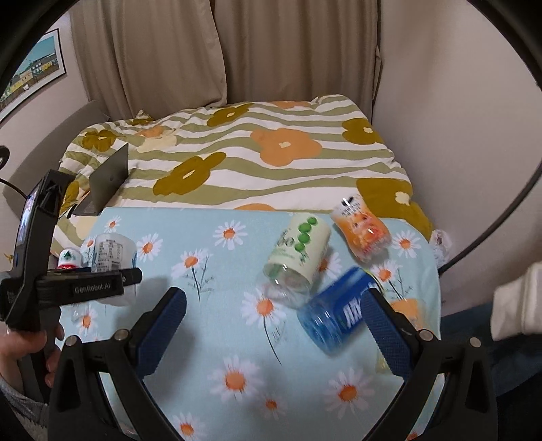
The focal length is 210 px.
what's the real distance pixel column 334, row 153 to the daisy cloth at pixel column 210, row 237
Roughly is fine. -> Somewhere around 0.62 metres.
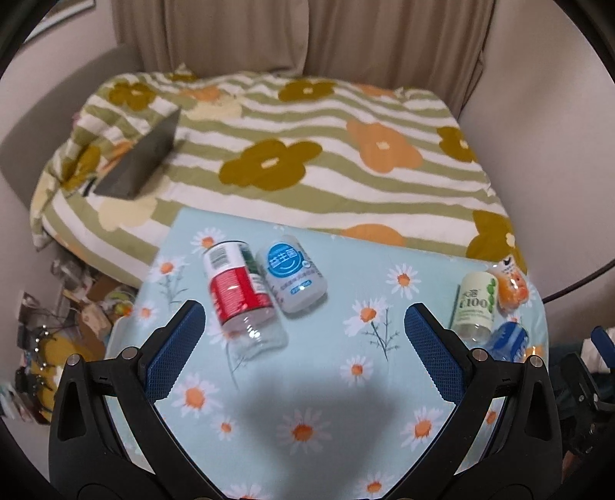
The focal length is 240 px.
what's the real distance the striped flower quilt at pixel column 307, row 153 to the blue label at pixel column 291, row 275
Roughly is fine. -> Somewhere around 0.52 metres.
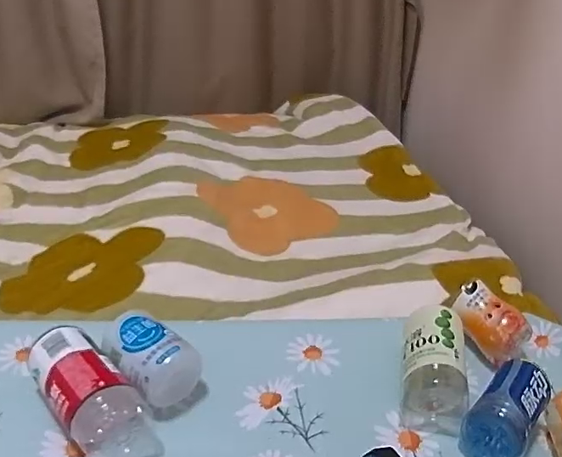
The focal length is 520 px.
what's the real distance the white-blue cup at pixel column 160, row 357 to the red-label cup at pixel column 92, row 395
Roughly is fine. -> Somewhere around 0.07 metres.
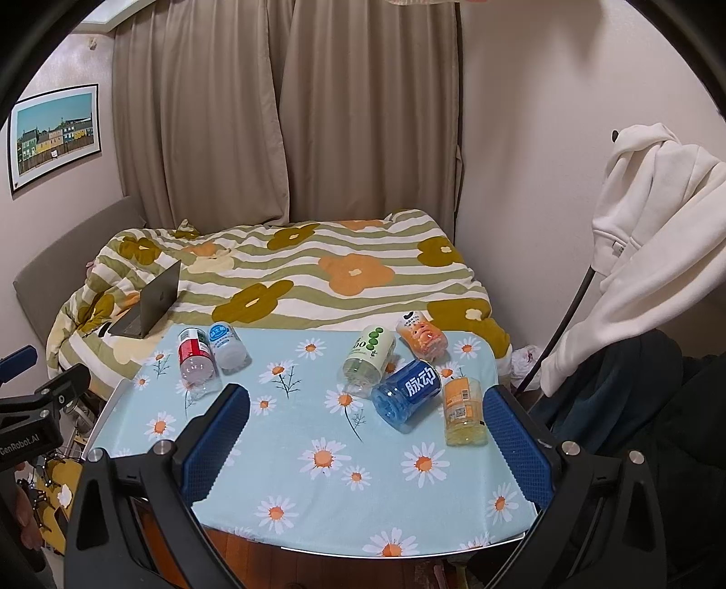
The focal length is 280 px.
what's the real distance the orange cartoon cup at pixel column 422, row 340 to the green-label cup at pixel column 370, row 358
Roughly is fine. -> Somewhere around 0.10 metres.
